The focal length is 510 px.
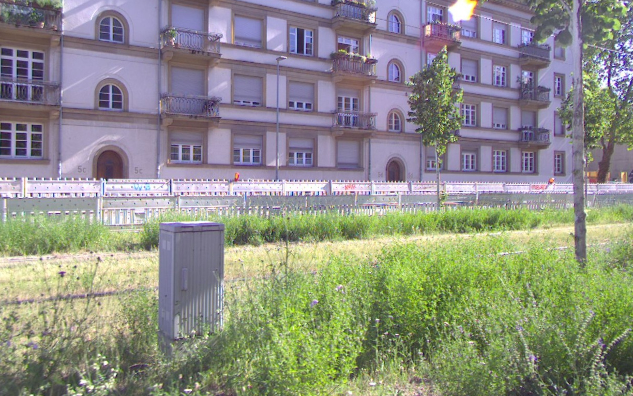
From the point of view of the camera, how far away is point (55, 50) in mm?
21509

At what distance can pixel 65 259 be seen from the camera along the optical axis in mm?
8761

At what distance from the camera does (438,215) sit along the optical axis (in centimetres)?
1737

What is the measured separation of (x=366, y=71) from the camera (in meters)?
31.7

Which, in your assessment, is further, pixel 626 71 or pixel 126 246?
pixel 626 71

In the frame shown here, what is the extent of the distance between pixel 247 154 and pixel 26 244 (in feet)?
60.1

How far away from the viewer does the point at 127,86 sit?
77.6ft

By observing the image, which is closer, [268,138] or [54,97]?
[54,97]

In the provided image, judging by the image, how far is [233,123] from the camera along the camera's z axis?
27207 mm

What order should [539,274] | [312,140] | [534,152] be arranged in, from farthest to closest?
[534,152] → [312,140] → [539,274]

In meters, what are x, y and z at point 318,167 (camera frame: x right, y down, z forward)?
(0.05, -1.74, 30.88)

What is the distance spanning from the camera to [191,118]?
2569 cm

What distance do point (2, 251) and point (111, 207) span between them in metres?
3.60

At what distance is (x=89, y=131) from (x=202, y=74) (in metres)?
6.67

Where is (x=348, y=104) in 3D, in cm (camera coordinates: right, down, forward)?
(196, -567, 3246)

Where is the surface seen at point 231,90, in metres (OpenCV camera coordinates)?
(-4.65, -5.59, 27.18)

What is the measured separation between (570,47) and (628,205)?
73.9 ft

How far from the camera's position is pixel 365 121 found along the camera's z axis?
3230 centimetres

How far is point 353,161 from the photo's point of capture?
108ft

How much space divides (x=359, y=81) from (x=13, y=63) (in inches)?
788

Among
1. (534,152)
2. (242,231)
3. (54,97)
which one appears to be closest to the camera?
(242,231)

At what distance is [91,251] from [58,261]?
51.5 inches

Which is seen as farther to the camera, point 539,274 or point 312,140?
point 312,140
